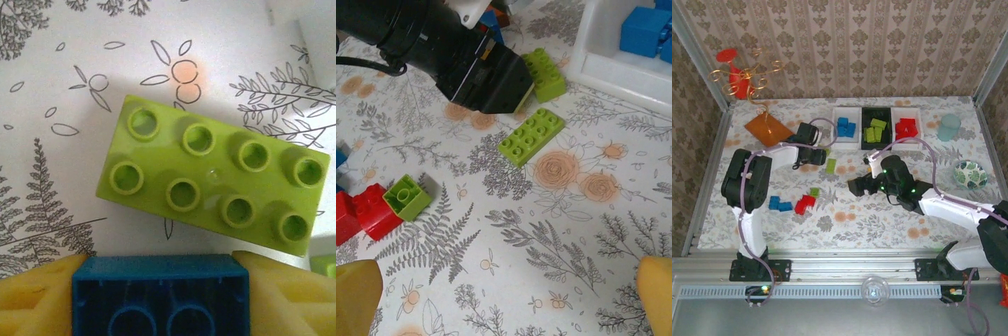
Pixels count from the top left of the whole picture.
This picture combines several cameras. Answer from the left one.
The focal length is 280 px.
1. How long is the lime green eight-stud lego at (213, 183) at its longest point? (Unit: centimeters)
6.3
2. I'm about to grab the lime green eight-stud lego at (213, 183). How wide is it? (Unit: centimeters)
3.1
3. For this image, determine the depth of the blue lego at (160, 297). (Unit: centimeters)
7.7
